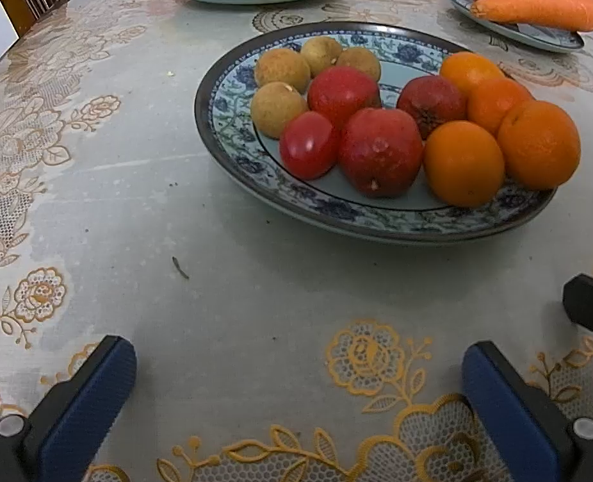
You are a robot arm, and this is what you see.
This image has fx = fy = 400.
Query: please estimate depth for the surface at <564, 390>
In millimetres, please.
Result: The depth is 105 millimetres.
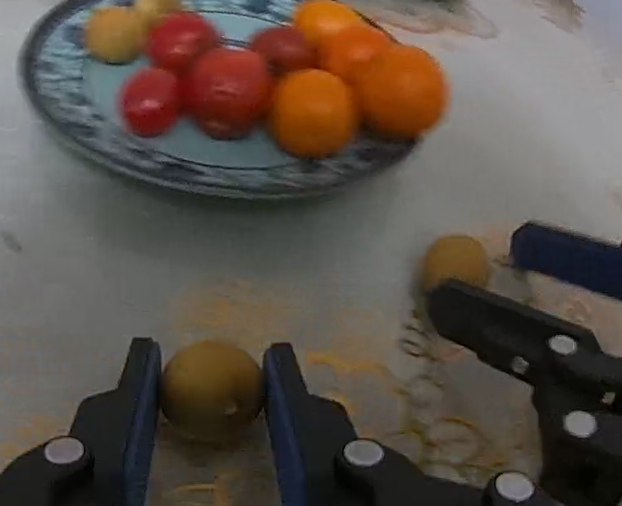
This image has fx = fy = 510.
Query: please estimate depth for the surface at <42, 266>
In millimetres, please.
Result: The depth is 136 millimetres.
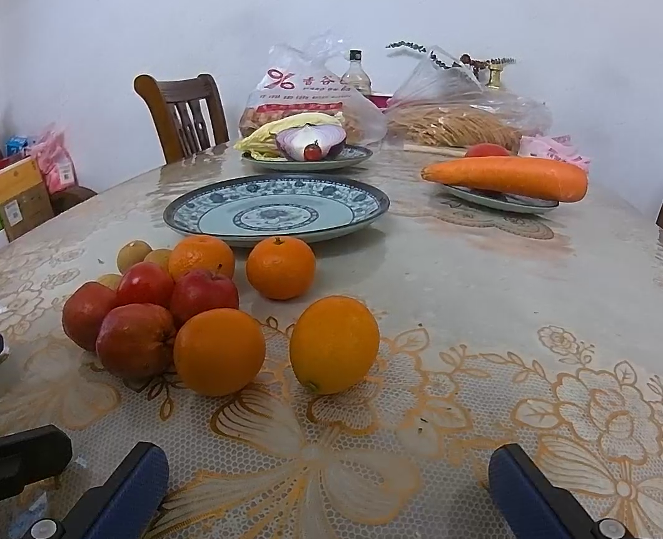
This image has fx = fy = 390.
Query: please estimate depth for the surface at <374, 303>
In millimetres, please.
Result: The depth is 197 millimetres.
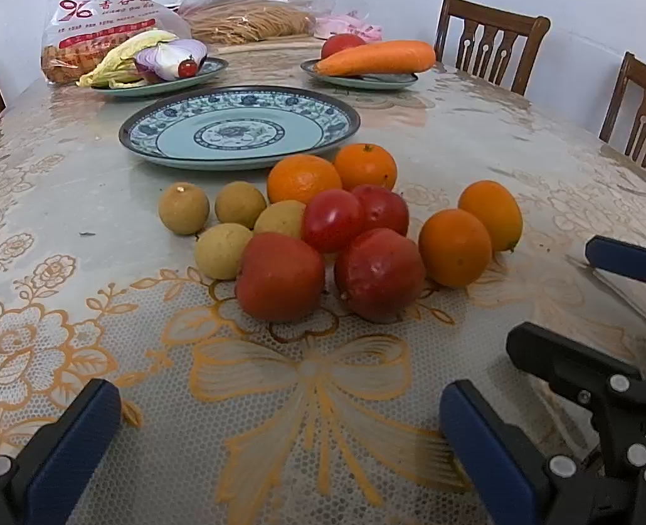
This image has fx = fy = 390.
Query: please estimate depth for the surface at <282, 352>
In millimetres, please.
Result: The depth is 130 millimetres.
